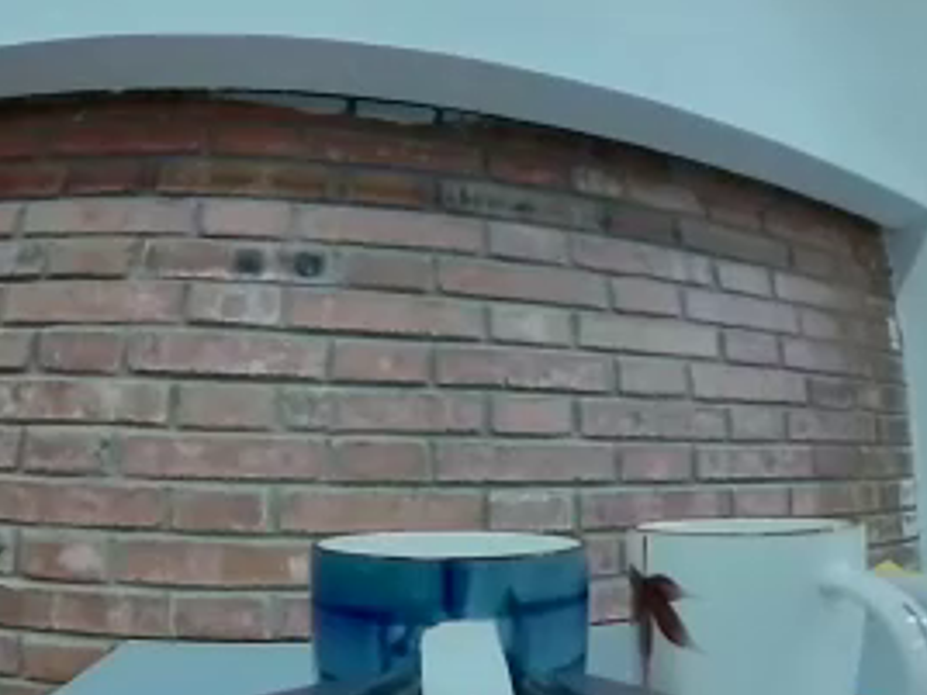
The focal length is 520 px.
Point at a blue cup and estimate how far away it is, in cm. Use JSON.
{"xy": [447, 575], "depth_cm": 11.0}
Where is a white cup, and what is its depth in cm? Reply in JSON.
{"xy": [759, 620], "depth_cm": 12.5}
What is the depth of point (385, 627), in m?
0.111
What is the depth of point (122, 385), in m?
0.515
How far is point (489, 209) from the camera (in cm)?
64.5
